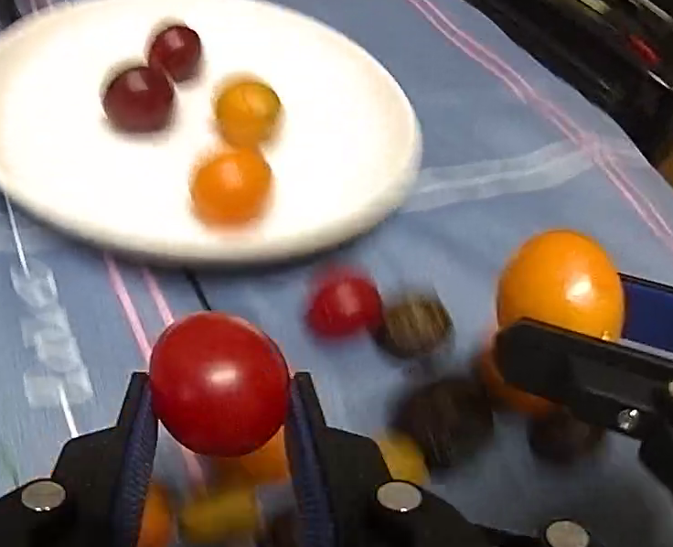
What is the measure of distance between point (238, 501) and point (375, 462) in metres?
0.095

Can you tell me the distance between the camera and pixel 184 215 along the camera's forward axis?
10.30 inches

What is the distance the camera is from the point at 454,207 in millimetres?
326

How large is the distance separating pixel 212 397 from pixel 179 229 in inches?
6.53

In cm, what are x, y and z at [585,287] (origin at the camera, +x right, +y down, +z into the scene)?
(6.2, 0.4, 12.8)

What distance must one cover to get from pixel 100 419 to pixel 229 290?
0.084 meters

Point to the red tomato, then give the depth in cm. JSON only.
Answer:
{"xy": [221, 398], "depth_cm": 10.3}

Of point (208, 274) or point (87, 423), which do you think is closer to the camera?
point (87, 423)

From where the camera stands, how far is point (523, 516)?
212 millimetres

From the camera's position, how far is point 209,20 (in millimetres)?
366

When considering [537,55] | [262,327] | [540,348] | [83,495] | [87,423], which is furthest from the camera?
[537,55]

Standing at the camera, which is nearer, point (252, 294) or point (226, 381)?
point (226, 381)

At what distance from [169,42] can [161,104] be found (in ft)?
0.195

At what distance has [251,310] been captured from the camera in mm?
244

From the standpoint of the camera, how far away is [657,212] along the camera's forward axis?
1.220 feet

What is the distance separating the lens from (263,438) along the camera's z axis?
11.1 centimetres

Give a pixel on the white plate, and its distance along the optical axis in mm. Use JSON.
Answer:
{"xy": [344, 82], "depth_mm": 356}

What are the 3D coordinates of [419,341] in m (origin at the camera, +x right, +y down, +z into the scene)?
(0.036, 0.029, 0.239)

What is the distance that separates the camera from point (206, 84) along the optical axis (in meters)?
0.336
